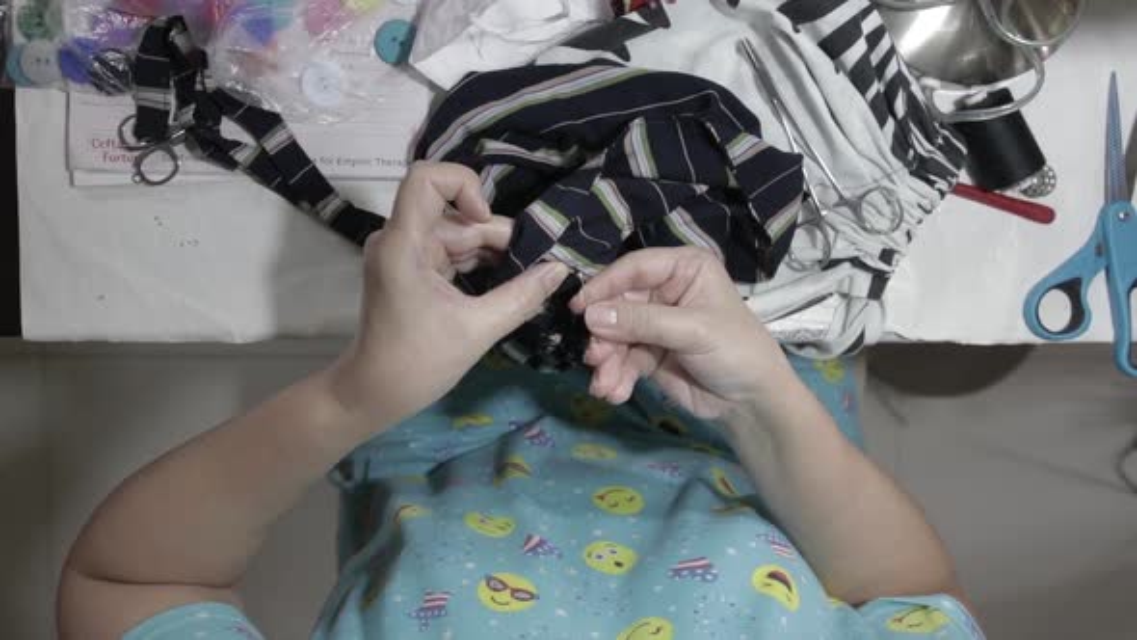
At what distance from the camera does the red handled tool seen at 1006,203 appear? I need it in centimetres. Around 114.2 cm.
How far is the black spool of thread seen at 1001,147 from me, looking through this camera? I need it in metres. Roughly 1.124 m.
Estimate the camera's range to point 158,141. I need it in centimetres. Around 107.8 cm.
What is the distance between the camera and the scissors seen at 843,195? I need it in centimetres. Somewhere near 110.1 cm.
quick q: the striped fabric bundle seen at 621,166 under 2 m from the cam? Yes.
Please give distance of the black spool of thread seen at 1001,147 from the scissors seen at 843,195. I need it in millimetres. Straight line: 117 mm.
